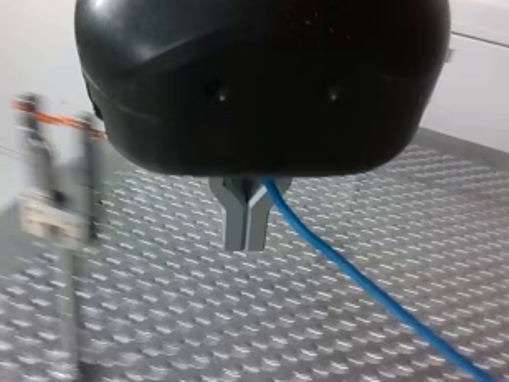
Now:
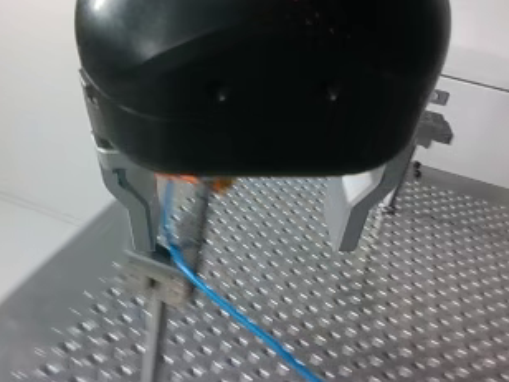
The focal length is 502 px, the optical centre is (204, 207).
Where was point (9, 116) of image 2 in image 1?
[12, 73]
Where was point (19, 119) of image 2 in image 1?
[21, 77]
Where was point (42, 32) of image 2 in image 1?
out of view
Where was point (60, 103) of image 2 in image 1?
[62, 60]
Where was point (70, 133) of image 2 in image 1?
[72, 91]
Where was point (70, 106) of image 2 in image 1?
[72, 64]
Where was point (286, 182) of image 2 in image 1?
hidden
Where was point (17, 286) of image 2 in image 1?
out of view
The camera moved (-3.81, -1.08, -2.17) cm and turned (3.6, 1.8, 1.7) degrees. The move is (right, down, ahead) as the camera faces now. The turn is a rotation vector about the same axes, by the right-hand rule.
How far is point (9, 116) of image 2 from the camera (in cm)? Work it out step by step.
In image 1: (12, 73)
Lens distortion: small
With the camera's turn undone = (12, 73) rotated by (-3.6, -1.8, -1.7) degrees = (-7, 111)
Shift in x = -7 - 9 = -16 px
Pixels from centre = -7 - 204 = -211 px
Depth = (focal length * move right - pixels from centre * move ahead) / shift = (502 * (-3.81) - (-211) * (-2.17)) / (-16) = (-1912.62 - 457.87) / (-16) = -2370.49 / (-16) = 148.2 cm
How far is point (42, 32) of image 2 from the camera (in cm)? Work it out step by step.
In image 1: out of view, so can't triangulate
Depth by eye ~ 132.8 cm
